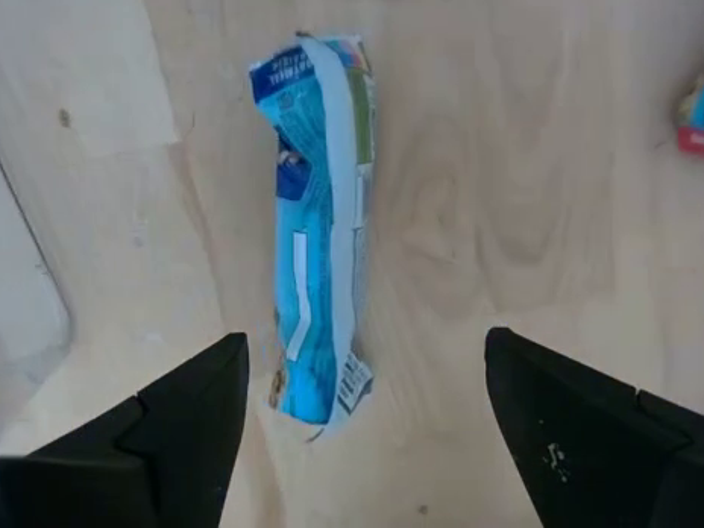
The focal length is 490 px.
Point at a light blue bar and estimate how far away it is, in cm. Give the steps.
Position in the image: (317, 310)
Opposite edges: (308, 35), (334, 422)
Span in the image = √((334 - 308)² + (422 - 35)²) = 388 px
Real span ≈ 12.1 cm
Depth = focal length · real span / span in the image = 490 · 12.1 / 388 = 15.3 cm
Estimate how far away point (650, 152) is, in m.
0.162
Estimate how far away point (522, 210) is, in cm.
17.0
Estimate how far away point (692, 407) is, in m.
0.192
